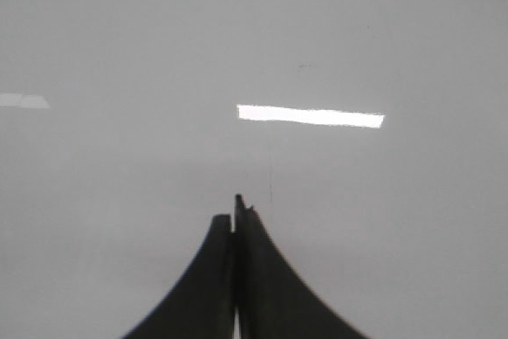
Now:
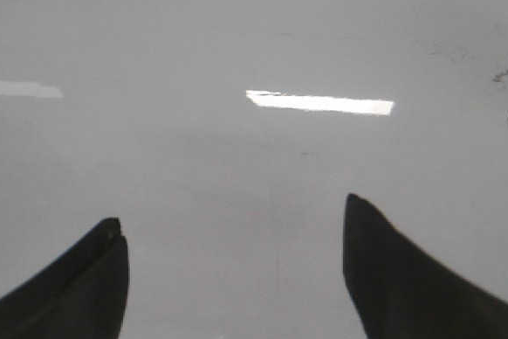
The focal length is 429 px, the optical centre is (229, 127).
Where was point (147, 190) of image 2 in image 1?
[124, 109]
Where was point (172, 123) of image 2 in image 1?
[152, 34]
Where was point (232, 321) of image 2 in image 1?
hidden
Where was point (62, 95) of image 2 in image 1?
[28, 4]
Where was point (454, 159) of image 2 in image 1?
[470, 68]
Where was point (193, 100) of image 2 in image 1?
[176, 8]
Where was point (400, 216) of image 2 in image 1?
[410, 133]
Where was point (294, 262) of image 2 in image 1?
[290, 189]
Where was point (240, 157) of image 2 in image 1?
[229, 71]
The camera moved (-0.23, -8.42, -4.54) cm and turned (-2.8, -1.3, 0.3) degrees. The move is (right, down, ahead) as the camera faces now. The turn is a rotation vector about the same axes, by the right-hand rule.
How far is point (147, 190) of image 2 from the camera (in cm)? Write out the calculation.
Same point in image 1: (124, 109)
Lens distortion: small
With the camera's turn undone = (124, 109) rotated by (2.8, 1.3, -0.3) degrees = (134, 89)
Disparity in y = 89 − 190 = -101 px
Pixels from centre = 89 − 127 = -38 px
Depth = (focal length × move down − pixels from centre × move ahead) / disparity = (429 × (-8.42) − (-38) × (-4.54)) / (-101) = (-3612.18 − 172.52) / (-101) = -3784.7 / (-101) = 37.5 cm
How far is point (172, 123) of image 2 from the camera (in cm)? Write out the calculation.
Same point in image 1: (152, 34)
Lens distortion: small
With the camera's turn undone = (152, 34) rotated by (2.8, 1.3, -0.3) degrees = (161, 13)
Disparity in y = 13 − 123 = -110 px
Pixels from centre = 13 − 127 = -114 px
Depth = (focal length × move down − pixels from centre × move ahead) / disparity = (429 × (-8.42) − (-114) × (-4.54)) / (-110) = (-3612.18 − 517.56) / (-110) = -4129.74 / (-110) = 37.5 cm
